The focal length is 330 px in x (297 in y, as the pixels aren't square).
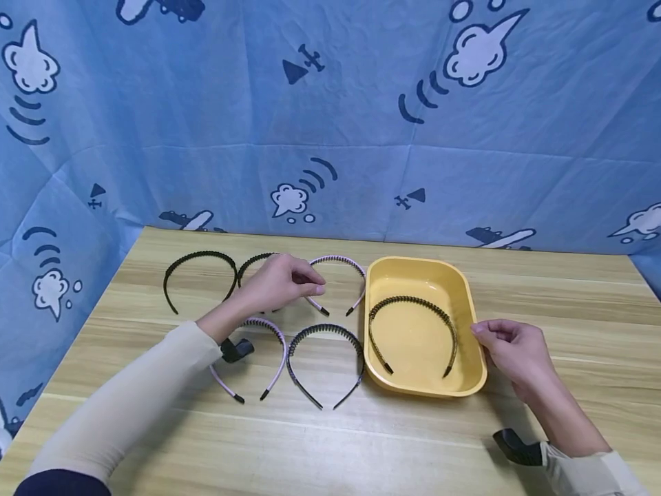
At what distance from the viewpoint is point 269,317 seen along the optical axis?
0.58 metres

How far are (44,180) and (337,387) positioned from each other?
1.898 ft

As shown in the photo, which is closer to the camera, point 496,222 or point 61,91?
point 61,91

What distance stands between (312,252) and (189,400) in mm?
363

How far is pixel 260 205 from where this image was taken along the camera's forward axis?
0.65 meters

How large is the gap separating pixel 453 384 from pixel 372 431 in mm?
139

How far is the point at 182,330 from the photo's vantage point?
37.6cm

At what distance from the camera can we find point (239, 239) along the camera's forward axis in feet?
2.28

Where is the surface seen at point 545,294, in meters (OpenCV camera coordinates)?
(0.383, 0.092, 0.635)

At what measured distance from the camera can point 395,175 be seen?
57.7cm

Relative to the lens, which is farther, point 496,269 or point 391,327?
point 496,269

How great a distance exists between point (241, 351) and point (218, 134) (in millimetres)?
382

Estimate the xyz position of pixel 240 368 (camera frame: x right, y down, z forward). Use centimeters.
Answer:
(-14.3, 21.1, 50.8)

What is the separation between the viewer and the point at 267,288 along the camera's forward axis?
428mm

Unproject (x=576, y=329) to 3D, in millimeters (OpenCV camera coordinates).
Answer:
(403, 148, 587)

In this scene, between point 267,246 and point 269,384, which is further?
point 267,246

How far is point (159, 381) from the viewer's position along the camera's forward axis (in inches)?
13.38

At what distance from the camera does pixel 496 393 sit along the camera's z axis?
1.673 ft

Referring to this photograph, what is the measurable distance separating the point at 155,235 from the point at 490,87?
2.219 feet

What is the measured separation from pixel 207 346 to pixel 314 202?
0.36 m

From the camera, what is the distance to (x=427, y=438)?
46.5 centimetres
